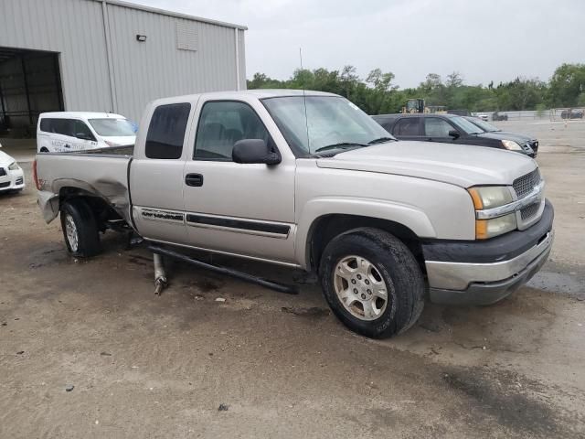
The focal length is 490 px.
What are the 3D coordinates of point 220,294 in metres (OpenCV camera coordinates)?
(-0.69, 0.73, 4.75)

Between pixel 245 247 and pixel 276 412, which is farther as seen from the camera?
pixel 245 247

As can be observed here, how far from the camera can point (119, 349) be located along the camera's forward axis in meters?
3.68

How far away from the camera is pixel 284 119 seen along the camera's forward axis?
13.1 feet

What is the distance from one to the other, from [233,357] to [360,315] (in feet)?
3.22

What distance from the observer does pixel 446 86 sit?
72.2 meters

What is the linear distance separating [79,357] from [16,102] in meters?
37.0

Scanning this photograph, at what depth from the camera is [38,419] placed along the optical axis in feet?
9.36

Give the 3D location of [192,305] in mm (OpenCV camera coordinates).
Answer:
(-912, 787, 4500)

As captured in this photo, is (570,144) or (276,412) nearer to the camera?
(276,412)

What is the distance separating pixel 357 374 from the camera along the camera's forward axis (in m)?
3.24

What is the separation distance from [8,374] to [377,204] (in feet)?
9.07

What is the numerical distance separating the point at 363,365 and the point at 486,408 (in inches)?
32.2

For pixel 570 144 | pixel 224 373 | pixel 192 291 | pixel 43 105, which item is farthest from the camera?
pixel 43 105

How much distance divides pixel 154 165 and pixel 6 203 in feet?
22.8

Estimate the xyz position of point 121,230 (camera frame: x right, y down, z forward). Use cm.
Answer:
(-205, 14, 591)

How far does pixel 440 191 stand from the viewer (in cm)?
315

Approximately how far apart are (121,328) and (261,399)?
1.62 m

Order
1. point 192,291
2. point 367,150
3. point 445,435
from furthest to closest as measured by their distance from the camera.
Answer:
point 192,291
point 367,150
point 445,435

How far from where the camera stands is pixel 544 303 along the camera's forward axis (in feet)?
14.1

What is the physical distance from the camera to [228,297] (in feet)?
15.3

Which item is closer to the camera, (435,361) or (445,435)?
(445,435)

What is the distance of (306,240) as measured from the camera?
377cm
